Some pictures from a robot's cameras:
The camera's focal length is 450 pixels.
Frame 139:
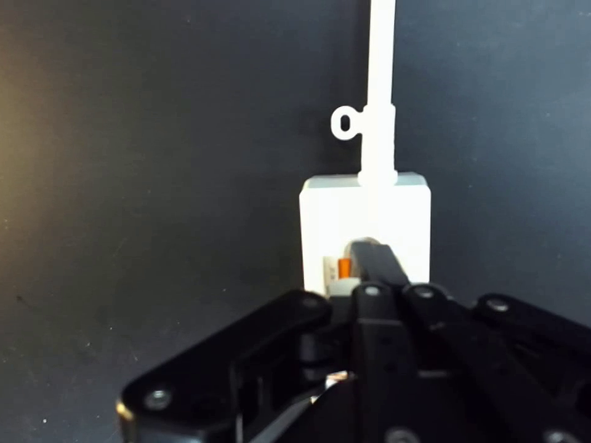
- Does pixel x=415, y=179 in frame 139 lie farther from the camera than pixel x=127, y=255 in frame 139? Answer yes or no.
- no
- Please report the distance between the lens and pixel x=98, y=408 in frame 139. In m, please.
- 0.26 metres
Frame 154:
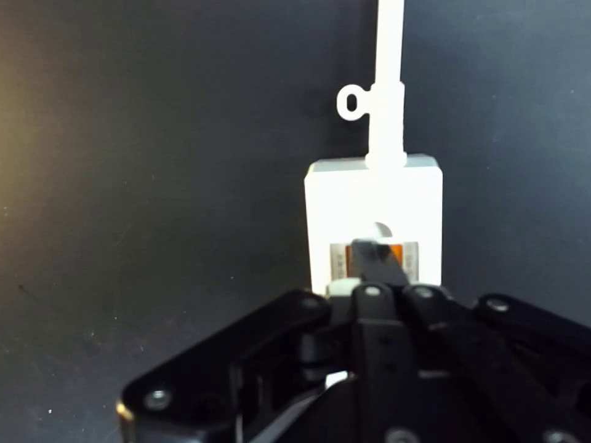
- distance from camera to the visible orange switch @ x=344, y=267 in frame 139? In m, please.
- 0.17 metres
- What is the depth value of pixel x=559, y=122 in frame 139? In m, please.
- 0.19 metres
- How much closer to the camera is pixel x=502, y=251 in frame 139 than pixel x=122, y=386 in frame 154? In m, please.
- 0.05 metres
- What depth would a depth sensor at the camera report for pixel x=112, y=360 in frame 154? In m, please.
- 0.25 metres
